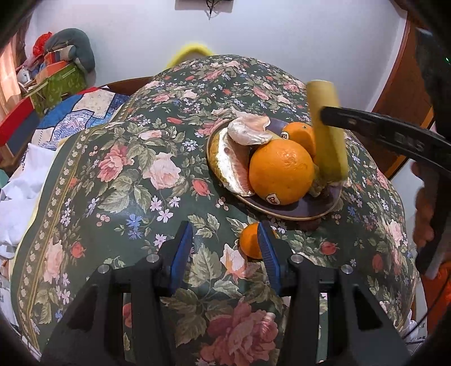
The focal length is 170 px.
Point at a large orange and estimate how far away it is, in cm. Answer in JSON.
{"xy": [281, 168], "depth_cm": 14.5}
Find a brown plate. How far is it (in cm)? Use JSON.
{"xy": [309, 207], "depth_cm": 18.2}
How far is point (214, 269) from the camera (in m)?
0.134
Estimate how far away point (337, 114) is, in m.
0.123
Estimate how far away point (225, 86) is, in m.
0.384
